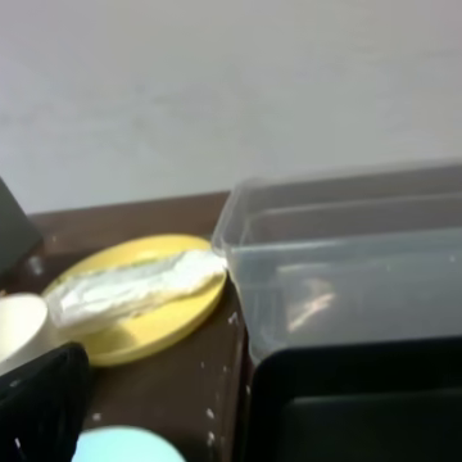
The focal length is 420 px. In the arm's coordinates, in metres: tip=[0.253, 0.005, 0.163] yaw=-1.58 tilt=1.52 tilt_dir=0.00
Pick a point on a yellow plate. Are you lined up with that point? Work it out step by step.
Yellow plate: at (144, 334)
Going straight down, the gripper lands: below the image
Error right in the image ≈ -0.157 m
Error up in the image ≈ 0.213 m
Image right, in the arm's axes = (cos(yaw), sin(yaw)) = (cos(-1.58), sin(-1.58)) = (-0.009, -1.000)
Image up, in the arm's axes = (-sin(yaw), cos(yaw)) = (1.000, -0.009)
Move = error right × image right + error up × image up = -0.157 × (-0.009, -1.000) + 0.213 × (1.000, -0.009) = (0.214, 0.155) m
Target = tip + move = (0.253, 0.005) + (0.214, 0.155) = (0.467, 0.160) m
Distance to move = √(0.214² + 0.155²) = 0.264 m
Lined up (within 0.02 m)? 0.264 ≥ 0.02, so no
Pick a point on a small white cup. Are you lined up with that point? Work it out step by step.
Small white cup: at (1, 334)
Going straight down, the gripper lands: below the image
Error right in the image ≈ -0.218 m
Error up in the image ≈ 0.151 m
Image right, in the arm's axes = (cos(yaw), sin(yaw)) = (cos(-1.58), sin(-1.58)) = (-0.009, -1.000)
Image up, in the arm's axes = (-sin(yaw), cos(yaw)) = (1.000, -0.009)
Move = error right × image right + error up × image up = -0.218 × (-0.009, -1.000) + 0.151 × (1.000, -0.009) = (0.153, 0.217) m
Target = tip + move = (0.253, 0.005) + (0.153, 0.217) = (0.406, 0.222) m
Distance to move = √(0.153² + 0.217²) = 0.266 m
Lined up (within 0.02 m)? 0.266 ≥ 0.02, so no
